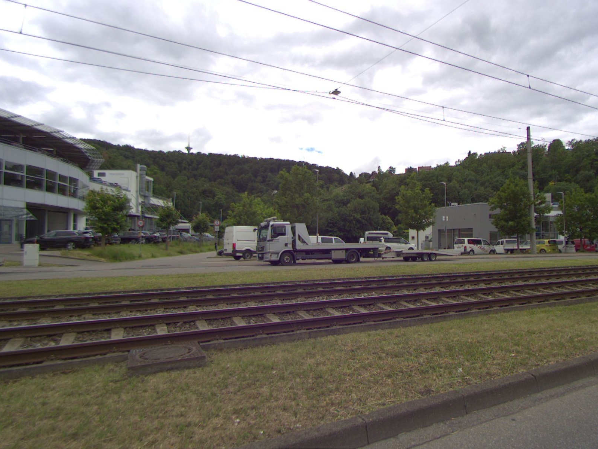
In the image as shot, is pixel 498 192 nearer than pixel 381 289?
No

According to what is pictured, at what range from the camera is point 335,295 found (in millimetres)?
9076

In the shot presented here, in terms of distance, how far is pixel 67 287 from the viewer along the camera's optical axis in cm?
989

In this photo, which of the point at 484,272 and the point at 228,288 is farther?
the point at 484,272

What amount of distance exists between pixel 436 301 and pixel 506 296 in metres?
1.56

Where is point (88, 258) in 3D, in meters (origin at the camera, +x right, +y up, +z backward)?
(-14.65, -2.27, -26.55)

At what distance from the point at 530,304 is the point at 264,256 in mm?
15882

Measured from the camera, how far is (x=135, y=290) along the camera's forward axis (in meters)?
9.85

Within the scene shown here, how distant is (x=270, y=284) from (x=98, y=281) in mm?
4920

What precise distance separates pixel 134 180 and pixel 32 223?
2851 centimetres

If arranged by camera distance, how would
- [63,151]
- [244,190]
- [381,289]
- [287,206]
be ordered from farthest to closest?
[63,151]
[244,190]
[287,206]
[381,289]

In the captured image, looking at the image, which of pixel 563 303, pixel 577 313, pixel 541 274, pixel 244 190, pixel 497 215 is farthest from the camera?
pixel 497 215

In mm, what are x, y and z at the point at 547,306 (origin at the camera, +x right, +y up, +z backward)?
(4864, -1536, -6948)

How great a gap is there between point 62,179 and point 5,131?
1066 cm

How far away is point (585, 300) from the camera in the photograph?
7.52m

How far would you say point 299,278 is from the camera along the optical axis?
11.8m

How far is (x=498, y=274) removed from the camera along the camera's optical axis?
1243cm

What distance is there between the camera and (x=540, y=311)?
6430mm

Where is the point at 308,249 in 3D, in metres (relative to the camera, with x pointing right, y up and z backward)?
(0.64, -1.48, -22.71)

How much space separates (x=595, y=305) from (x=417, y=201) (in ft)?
88.5

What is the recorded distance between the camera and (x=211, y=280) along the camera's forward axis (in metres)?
11.2

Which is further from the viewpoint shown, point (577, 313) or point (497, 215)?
point (497, 215)

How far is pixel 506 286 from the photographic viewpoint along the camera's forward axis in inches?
403
